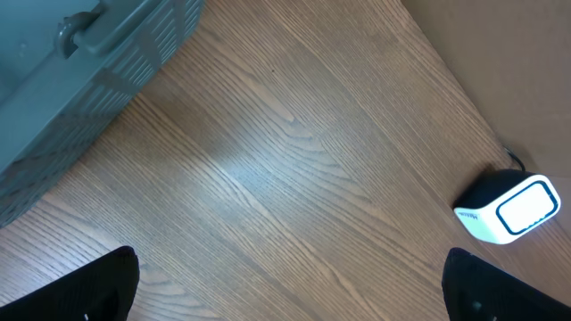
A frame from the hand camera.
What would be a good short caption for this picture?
Items on a wooden surface
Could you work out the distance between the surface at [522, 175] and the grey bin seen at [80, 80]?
Around 57.7 cm, point to point.
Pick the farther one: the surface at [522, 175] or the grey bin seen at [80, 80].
The surface at [522, 175] is the more distant one.
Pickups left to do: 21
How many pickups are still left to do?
There are 21 pickups left to do.
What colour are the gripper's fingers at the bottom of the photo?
The gripper's fingers are black.
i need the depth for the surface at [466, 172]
Close to 51.9 cm.
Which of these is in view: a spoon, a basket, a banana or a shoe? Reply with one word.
Basket
